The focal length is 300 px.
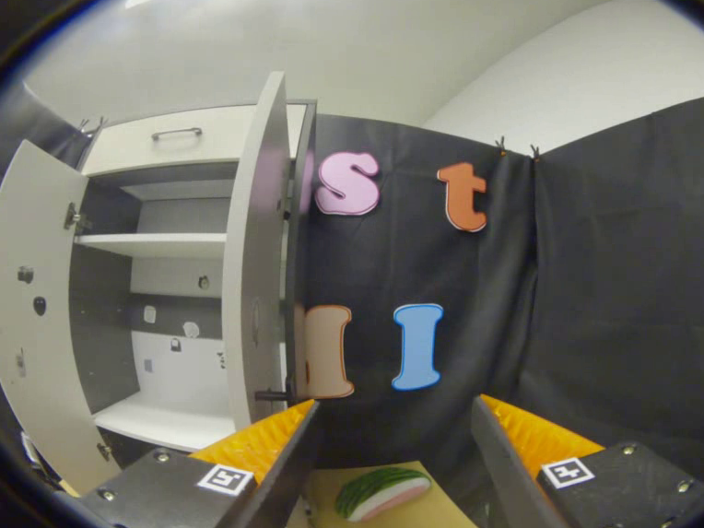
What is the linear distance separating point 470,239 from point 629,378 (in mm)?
737

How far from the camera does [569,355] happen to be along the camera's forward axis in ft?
2.30

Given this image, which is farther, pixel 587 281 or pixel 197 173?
pixel 587 281

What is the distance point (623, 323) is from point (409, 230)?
2.440 feet

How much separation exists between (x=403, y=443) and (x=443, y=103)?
2465mm

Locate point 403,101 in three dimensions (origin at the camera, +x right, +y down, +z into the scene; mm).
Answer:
(346, -1445, 1975)

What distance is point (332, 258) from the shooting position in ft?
2.96

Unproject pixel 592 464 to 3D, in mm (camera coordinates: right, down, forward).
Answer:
(72, 71, 48)

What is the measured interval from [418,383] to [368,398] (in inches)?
7.04

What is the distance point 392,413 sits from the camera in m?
0.88

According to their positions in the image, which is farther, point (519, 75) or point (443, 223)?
point (519, 75)

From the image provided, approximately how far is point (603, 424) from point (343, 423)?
84.1 centimetres

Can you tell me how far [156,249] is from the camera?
22.93 inches

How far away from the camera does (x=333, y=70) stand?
5.371 feet

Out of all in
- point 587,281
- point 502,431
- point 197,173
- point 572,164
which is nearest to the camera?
point 502,431

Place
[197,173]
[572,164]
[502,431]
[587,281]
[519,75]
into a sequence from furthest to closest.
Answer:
[519,75] → [572,164] → [587,281] → [197,173] → [502,431]

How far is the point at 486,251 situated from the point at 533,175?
45.9 centimetres

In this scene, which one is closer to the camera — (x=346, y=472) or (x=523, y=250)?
(x=346, y=472)

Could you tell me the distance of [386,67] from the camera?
1588 mm

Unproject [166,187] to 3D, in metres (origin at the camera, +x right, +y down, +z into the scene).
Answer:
(-0.474, -0.221, 0.622)

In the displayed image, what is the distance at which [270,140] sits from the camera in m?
0.29

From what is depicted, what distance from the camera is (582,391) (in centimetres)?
61.0

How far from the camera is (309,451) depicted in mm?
113
